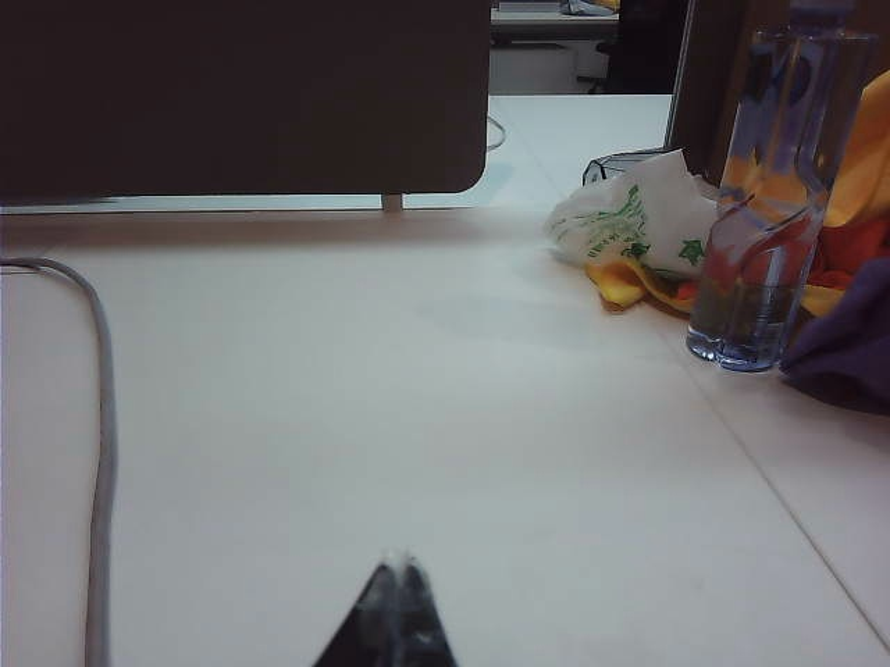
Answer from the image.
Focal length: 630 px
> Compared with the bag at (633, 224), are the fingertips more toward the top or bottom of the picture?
bottom
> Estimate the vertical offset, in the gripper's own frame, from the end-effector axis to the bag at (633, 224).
down by 40mm
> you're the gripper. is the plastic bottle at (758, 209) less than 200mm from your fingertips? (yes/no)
no
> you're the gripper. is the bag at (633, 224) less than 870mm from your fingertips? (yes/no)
yes
